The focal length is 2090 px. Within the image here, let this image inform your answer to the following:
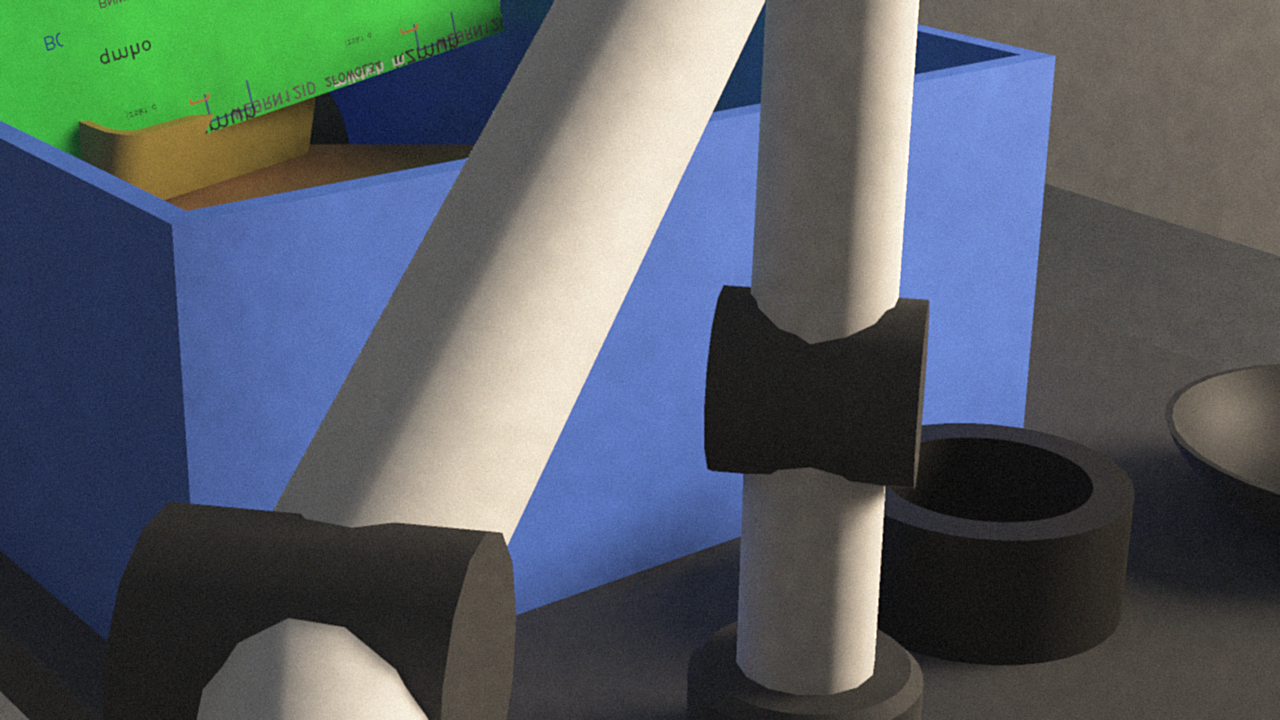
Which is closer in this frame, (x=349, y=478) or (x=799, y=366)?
(x=349, y=478)

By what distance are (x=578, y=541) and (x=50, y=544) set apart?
19.1 cm

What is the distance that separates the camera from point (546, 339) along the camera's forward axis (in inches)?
16.23

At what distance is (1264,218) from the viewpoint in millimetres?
3811

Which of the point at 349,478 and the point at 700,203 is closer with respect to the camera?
the point at 349,478

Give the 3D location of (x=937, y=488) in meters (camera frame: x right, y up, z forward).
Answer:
(0.114, -0.049, 0.798)

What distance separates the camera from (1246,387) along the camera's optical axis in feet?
2.941

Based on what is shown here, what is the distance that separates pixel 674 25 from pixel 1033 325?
0.633 m

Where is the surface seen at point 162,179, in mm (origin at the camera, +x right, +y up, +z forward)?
(-223, 84, 977)

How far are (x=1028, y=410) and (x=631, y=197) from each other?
21.46 inches

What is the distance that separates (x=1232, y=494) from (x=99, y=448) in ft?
1.382

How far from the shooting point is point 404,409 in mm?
394

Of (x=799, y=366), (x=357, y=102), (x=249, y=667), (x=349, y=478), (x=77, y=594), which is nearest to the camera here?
(x=249, y=667)

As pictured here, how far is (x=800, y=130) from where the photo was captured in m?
0.587

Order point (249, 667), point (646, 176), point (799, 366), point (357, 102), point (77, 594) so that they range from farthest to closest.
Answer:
1. point (357, 102)
2. point (77, 594)
3. point (799, 366)
4. point (646, 176)
5. point (249, 667)

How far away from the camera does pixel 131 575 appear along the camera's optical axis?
370mm

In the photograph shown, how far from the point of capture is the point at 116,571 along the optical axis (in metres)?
0.712

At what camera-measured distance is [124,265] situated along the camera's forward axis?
653mm

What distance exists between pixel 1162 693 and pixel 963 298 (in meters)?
0.214

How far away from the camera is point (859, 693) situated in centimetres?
63.6

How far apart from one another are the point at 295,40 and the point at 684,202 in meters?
0.333

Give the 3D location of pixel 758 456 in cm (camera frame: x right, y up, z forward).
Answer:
(3.4, -2.8, 60.7)

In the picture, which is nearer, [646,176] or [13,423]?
[646,176]
